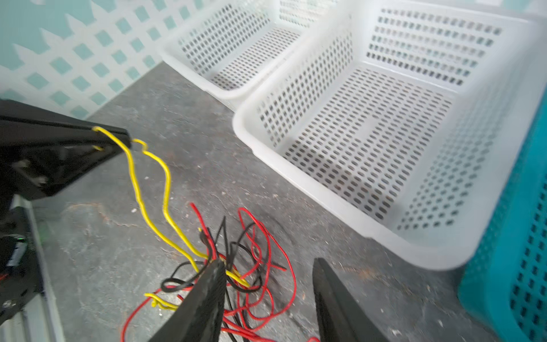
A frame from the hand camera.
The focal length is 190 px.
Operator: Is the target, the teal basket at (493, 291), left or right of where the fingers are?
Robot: right
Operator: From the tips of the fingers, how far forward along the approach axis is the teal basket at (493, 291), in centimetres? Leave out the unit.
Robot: 2.2
